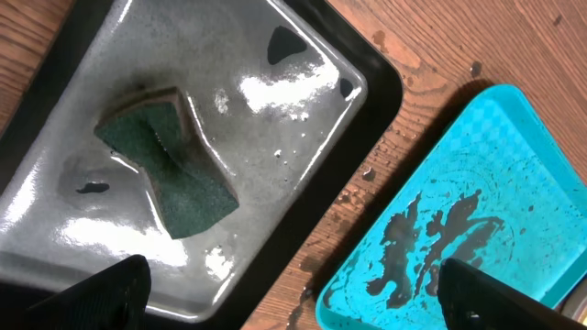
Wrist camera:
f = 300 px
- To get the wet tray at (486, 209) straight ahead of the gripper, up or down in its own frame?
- Move the gripper down.
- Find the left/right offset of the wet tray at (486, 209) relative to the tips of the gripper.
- Should be 221 millimetres to the right.
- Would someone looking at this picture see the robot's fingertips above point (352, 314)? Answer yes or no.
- Yes.
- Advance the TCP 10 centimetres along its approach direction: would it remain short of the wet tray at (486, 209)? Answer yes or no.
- Yes.
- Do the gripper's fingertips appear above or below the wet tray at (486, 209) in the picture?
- The gripper's fingertips appear below the wet tray at (486, 209) in the picture.
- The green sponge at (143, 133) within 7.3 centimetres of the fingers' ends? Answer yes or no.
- No.
